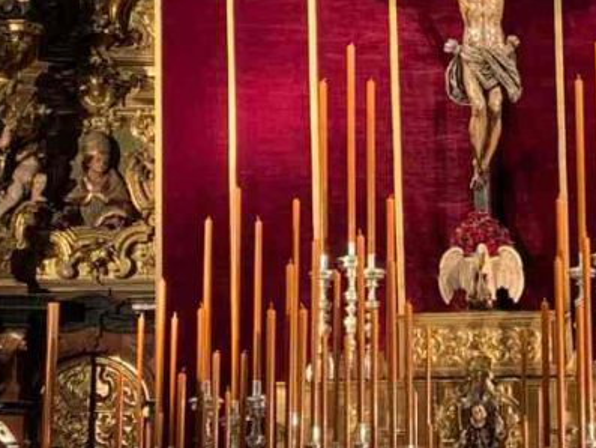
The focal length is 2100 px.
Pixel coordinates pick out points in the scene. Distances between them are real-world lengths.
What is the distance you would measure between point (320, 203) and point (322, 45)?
5.59 feet

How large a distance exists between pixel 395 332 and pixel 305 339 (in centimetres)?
144

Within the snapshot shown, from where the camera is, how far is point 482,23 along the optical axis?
13.6 metres

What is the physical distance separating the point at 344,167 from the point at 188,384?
1.77m

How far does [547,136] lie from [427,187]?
2.92ft

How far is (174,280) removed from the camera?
13.7m

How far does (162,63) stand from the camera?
45.7ft

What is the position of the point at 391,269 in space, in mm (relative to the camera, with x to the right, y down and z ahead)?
(513, 253, 11588)

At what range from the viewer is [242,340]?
13654mm

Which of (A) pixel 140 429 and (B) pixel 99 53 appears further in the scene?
(B) pixel 99 53

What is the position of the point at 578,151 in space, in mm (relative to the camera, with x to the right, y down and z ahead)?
(1647, -428, 12243)

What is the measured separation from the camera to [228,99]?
13.9 m

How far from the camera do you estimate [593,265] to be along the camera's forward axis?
1178 centimetres

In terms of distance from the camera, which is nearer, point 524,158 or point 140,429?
point 140,429

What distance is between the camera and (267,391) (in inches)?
424

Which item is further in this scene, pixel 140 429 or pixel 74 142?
pixel 74 142

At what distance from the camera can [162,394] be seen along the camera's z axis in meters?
11.4

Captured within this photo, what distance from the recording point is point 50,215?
14.8m

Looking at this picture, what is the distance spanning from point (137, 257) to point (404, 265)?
7.87 feet

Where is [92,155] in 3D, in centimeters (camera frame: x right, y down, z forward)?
(-143, -48, 1478)

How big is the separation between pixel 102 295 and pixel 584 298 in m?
4.85
